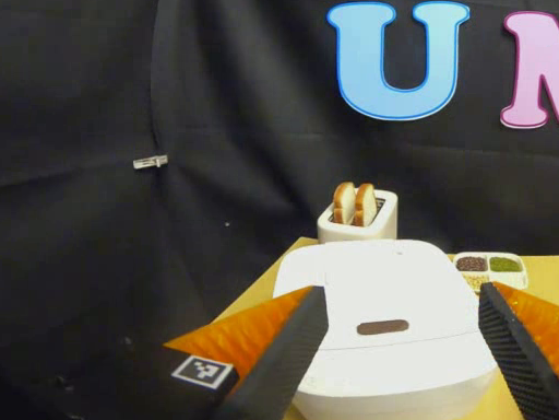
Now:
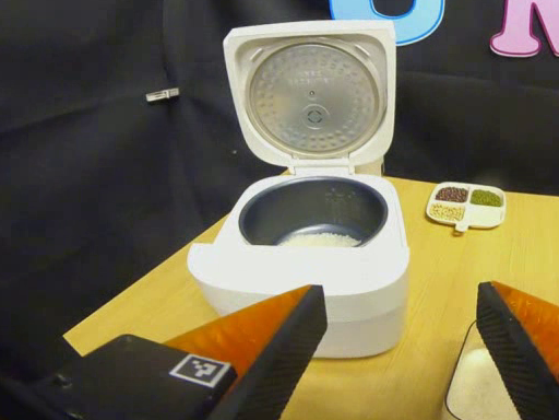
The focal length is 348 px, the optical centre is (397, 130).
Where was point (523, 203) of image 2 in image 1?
[540, 266]
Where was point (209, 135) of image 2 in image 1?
[201, 208]
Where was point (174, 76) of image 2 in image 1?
[161, 142]
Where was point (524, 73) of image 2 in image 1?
[531, 143]
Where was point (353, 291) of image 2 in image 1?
[474, 382]
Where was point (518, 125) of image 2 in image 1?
[527, 192]
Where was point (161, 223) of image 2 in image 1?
[151, 297]
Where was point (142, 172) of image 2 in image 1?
[129, 243]
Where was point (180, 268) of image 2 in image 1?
hidden
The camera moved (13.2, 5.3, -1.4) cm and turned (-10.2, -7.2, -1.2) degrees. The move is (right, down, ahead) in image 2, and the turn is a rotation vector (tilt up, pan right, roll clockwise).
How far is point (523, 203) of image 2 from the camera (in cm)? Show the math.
In image 1: (540, 266)
Lens distortion: too large to triangulate
Depth ~ 72.8 cm
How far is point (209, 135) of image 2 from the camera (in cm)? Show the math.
In image 1: (201, 208)
Lens distortion: too large to triangulate
Depth ~ 99.3 cm
